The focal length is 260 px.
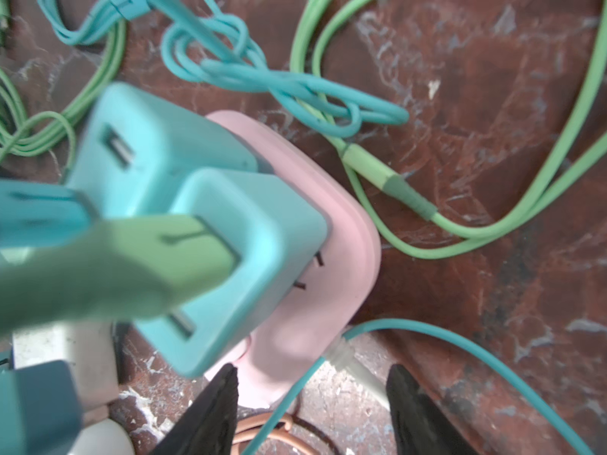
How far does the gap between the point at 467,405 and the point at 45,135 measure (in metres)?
0.300

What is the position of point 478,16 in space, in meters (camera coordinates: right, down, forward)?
(0.065, -0.073, 0.094)

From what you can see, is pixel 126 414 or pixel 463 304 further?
pixel 126 414

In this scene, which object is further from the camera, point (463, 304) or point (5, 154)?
point (5, 154)

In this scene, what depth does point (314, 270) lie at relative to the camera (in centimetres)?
9.2

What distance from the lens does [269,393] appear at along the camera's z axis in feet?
0.339

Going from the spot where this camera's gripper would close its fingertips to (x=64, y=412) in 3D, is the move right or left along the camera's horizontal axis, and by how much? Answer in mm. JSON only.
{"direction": "left", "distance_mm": 74}

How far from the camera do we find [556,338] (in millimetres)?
91

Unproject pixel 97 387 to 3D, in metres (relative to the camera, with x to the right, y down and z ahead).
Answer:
(-0.131, 0.095, 0.165)

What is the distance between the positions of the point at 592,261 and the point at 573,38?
2.80 inches

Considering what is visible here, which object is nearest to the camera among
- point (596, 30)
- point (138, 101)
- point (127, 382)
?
point (138, 101)

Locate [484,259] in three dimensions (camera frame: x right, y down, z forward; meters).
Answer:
(0.070, 0.012, 0.097)

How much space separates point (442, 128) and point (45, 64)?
276 mm

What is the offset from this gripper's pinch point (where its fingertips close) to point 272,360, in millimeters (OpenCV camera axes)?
(-14, -2, 7)

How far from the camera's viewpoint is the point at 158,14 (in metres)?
0.152

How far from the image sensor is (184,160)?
0.058 meters

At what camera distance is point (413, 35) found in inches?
4.03

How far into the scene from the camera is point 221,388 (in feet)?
0.260

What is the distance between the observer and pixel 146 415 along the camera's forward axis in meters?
0.178

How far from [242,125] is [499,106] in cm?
9.6

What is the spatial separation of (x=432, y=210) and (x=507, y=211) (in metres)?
0.029

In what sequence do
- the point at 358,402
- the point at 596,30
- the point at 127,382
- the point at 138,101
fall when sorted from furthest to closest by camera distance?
the point at 127,382
the point at 358,402
the point at 596,30
the point at 138,101

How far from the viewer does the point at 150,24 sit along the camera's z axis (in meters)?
0.155

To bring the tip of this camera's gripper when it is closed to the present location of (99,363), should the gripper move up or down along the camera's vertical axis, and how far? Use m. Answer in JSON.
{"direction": "down", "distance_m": 0.032}

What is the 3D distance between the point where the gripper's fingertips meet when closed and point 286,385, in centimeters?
1.2

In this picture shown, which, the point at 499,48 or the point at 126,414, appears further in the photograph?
the point at 126,414

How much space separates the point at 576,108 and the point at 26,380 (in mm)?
190
